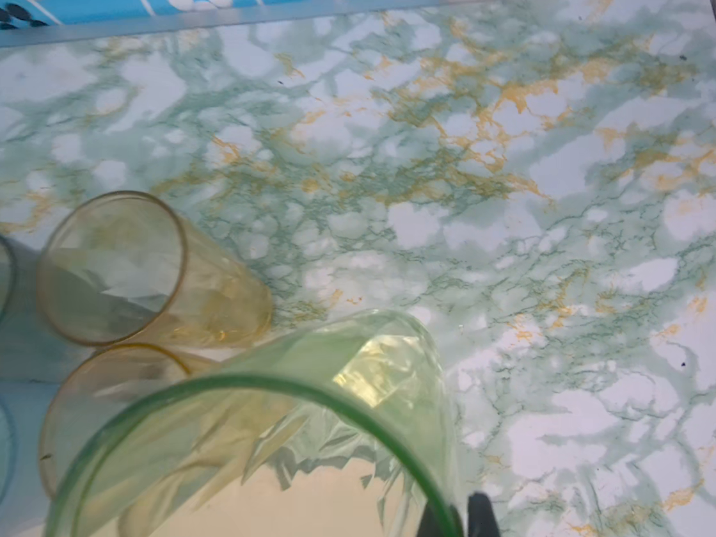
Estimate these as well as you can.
Question: How far from the camera would you say pixel (x=681, y=167) is, in metres? Number only.
Answer: 0.335

Question: So how far away from us is pixel (x=601, y=80) in this picture, in metres? Number only.
Answer: 0.373

Question: Check whether pixel (x=319, y=274) lies at a greater depth than pixel (x=603, y=406). Reply YES or NO.
Answer: YES

Question: Any idea how far pixel (x=603, y=406) is from pixel (x=661, y=249), in metres? Number only.
Answer: 0.135

Question: Give me the range from the camera to pixel (x=164, y=349). Report lengths in metres. Number only.
Answer: 0.248

Question: From this vantage point, how far off is pixel (x=661, y=249), in metres? Number only.
Answer: 0.322

Question: Depth of pixel (x=486, y=316) from the viewer, in metres? Number only.
Answer: 0.346

